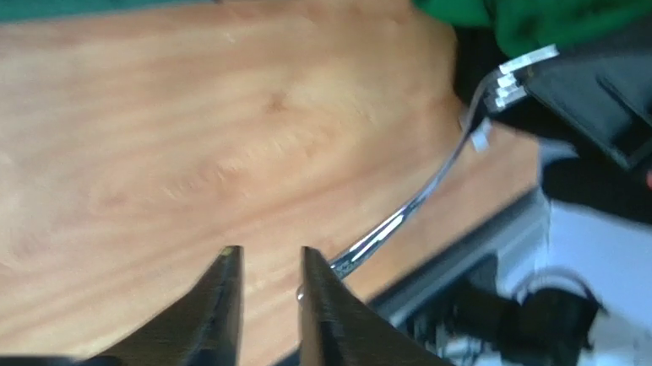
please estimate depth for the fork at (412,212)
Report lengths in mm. 554 millimeters.
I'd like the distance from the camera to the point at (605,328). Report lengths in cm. 55.3 centimeters.
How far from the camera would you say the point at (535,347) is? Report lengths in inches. 22.1 inches.
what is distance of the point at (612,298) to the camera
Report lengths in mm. 857 millimeters.
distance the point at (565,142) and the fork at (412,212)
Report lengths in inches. 5.9 inches.
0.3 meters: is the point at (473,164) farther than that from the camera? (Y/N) Y.
